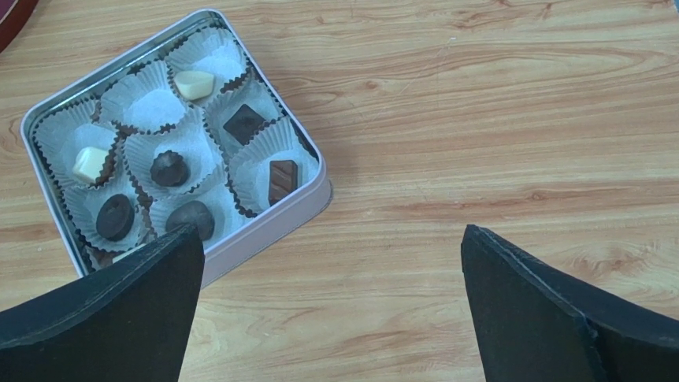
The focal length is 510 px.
Left or right: where is the tin at (302, 218) relative to the jaws?
Answer: The answer is left.
remaining TCP advance to the tin at (302, 218)?
Answer: The tin at (302, 218) is 13.8 centimeters ahead.
